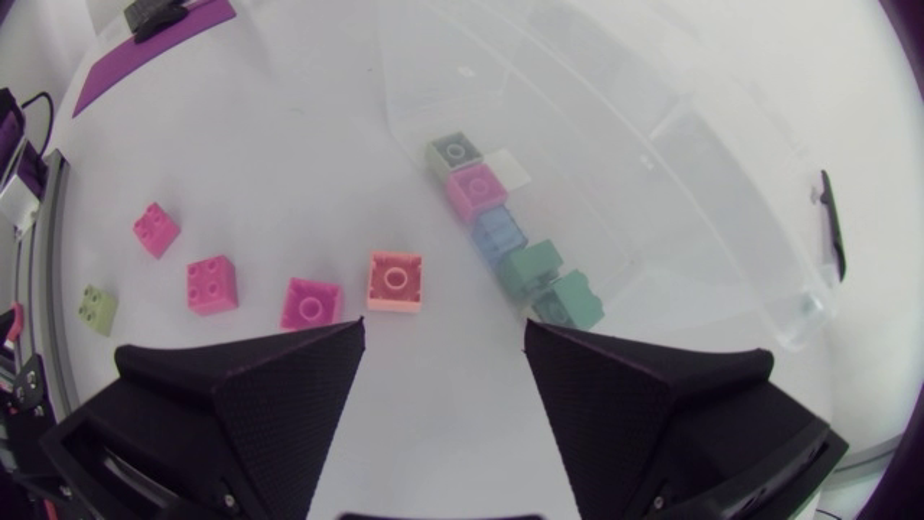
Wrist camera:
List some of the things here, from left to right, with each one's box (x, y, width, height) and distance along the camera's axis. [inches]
pink toy block: [186, 256, 52, 60], 6.4 in
pink toy block: [280, 277, 62, 54], 6.9 in
pink toy block: [367, 251, 55, 61], 7.6 in

